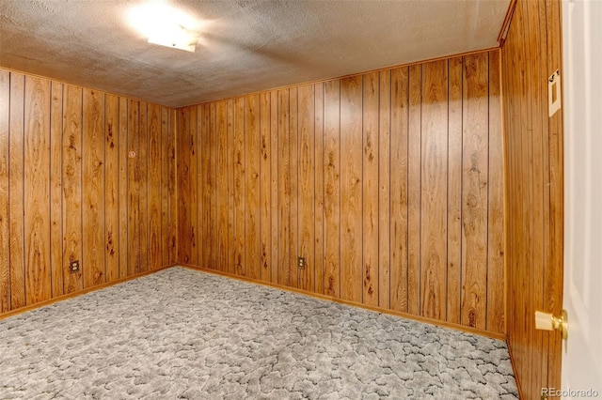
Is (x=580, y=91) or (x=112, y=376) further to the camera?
(x=112, y=376)

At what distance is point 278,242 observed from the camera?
3.57 meters

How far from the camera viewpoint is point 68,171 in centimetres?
332

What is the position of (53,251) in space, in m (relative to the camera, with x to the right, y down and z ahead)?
(-2.56, 0.53, 3.21)

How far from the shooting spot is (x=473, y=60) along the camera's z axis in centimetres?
247

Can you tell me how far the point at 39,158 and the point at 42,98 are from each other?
0.60 m

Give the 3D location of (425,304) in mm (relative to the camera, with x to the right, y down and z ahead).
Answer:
(1089, 917, 2717)

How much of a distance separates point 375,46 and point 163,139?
3.12 meters

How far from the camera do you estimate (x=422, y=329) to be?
259 cm

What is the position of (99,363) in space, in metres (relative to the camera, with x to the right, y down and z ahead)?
(-1.37, 1.11, 2.11)

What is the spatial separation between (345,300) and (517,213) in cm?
179

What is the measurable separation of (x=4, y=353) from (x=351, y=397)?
2453 millimetres

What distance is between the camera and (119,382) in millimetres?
1919

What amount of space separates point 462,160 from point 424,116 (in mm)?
483

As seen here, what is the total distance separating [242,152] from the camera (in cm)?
379

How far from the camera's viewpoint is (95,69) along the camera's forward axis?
9.23 feet

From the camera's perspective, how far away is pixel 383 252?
2.90 m

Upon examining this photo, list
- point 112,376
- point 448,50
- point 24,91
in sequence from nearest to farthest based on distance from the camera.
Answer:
point 112,376 → point 448,50 → point 24,91

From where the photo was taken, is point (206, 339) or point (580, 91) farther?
point (206, 339)

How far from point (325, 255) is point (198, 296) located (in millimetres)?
1431

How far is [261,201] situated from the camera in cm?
367

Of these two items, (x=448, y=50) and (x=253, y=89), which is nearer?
(x=448, y=50)

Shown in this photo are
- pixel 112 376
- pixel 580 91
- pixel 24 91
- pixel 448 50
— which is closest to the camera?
pixel 580 91
